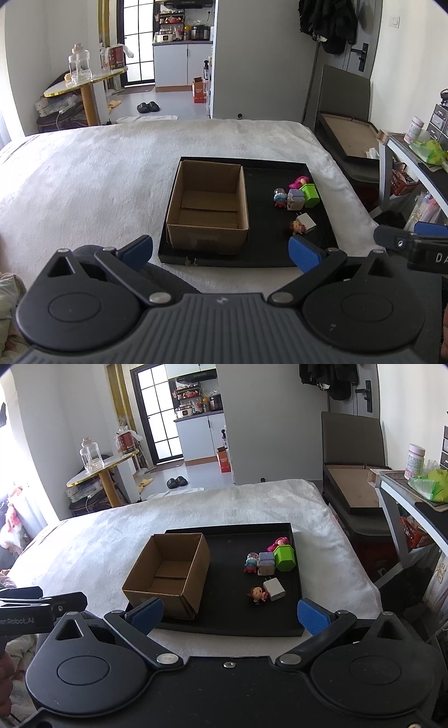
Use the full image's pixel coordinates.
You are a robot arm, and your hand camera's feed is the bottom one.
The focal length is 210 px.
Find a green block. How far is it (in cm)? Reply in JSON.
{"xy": [284, 558], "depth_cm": 46.1}
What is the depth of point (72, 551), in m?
0.736
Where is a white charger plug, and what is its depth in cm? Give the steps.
Position in the image: (275, 589)
Edge pixels: (269, 579), (280, 599)
Size in the image = sqrt((280 - 269)^2 + (599 - 579)^2) = 23 px
Physical size: about 4.9 cm
Depth = focal length * physical size / size in the image = 210 * 4.9 / 23 = 44.7 cm
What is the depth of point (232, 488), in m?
0.897
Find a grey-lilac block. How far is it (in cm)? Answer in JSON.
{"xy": [266, 564], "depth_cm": 46.2}
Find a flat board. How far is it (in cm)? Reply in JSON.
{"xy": [353, 496], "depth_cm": 68.0}
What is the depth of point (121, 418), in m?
2.489
